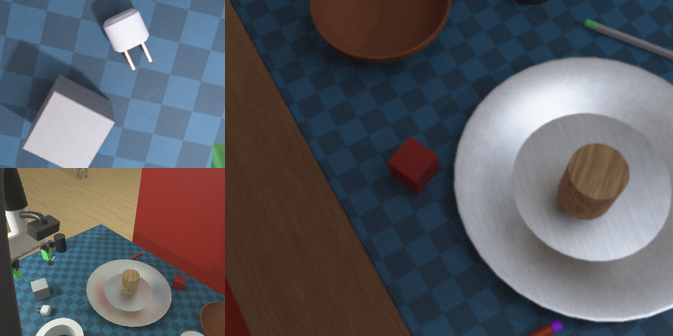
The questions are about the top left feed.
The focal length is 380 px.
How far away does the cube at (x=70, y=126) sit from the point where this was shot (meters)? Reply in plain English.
0.235 meters or so.
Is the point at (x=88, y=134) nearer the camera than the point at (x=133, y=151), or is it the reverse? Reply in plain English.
the point at (x=88, y=134)
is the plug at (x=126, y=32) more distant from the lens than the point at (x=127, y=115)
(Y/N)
N.
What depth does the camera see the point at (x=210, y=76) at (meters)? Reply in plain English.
0.277 meters or so.
